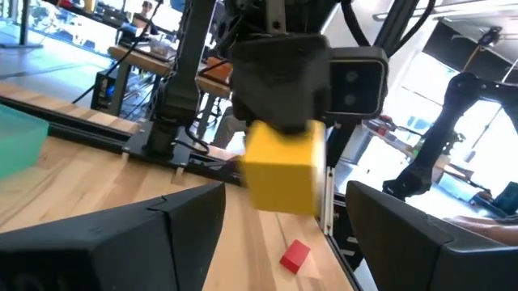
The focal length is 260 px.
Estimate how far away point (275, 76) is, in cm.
15.8
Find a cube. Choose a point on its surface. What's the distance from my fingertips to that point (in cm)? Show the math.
Where the fingertips would meet: pixel (285, 193), depth ≈ 11.0 cm
Cube: pixel (282, 166), depth ≈ 9.9 cm
Forward = object depth - fingertip depth = 9.9 - 11.0 = -1.1 cm
Right of the fingertips ≈ -0.2 cm
Down from the fingertips ≈ -1.2 cm
Total distance = √(forward² + right² + down²) = √((-1.1)² + (-0.2)² + (-1.2)²) = 1.6 cm
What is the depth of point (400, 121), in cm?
383.3
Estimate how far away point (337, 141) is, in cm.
57.2
